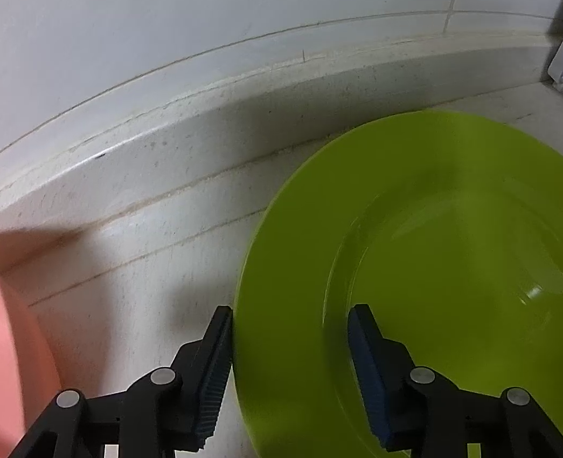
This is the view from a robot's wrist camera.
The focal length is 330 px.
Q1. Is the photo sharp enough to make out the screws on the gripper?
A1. Yes, clearly enough

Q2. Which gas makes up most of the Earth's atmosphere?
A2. Nitrogen makes up most of the Earth's atmosphere.

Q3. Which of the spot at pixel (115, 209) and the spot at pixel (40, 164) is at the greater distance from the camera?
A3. spot at pixel (115, 209)

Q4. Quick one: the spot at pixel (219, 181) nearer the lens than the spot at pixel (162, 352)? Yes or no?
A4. No.

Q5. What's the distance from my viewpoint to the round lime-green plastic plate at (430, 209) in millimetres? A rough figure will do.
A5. 140

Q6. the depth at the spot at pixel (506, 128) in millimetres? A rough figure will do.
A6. 143

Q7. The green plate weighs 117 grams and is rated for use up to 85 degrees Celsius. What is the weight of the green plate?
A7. The green plate weighs 117 grams.

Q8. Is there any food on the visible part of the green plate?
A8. No, the visible part of the plate is empty.

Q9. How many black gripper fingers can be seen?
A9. Two black gripper fingers can be seen.

